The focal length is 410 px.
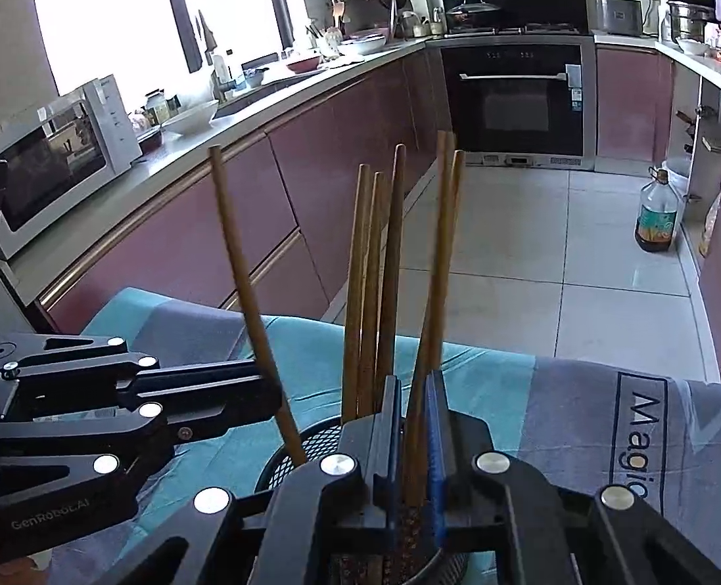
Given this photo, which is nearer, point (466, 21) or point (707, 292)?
point (707, 292)

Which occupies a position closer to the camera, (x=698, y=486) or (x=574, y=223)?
(x=698, y=486)

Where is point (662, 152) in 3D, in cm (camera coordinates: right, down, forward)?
(153.2, -73.1, 155.2)

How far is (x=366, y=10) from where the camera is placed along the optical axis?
216.9cm

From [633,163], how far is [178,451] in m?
2.377

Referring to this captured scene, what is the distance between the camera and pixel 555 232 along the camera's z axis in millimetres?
1605

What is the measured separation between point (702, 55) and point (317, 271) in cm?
171.7

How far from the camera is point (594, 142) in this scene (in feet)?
6.004

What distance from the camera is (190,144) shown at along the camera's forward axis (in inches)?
34.08

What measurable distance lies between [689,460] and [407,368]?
0.724 ft

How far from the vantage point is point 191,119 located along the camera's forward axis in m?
1.014

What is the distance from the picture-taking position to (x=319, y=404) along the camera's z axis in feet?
0.997

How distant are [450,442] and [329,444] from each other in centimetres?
9.9

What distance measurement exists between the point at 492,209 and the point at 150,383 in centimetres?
191.4

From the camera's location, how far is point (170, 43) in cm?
133.6

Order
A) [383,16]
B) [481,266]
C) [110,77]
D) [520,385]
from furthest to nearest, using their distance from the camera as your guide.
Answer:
[383,16] → [481,266] → [110,77] → [520,385]

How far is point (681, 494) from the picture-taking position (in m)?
0.165

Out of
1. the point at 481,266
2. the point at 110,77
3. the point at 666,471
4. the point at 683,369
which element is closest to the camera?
the point at 666,471

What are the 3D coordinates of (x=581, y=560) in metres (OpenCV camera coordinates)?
(0.040, 0.051, 0.055)

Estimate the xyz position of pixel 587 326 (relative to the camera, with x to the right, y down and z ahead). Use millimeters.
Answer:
(740, 115, 1168)

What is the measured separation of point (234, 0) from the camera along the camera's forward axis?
62.88 inches

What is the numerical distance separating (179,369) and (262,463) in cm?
17.3

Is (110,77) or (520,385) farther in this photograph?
(110,77)
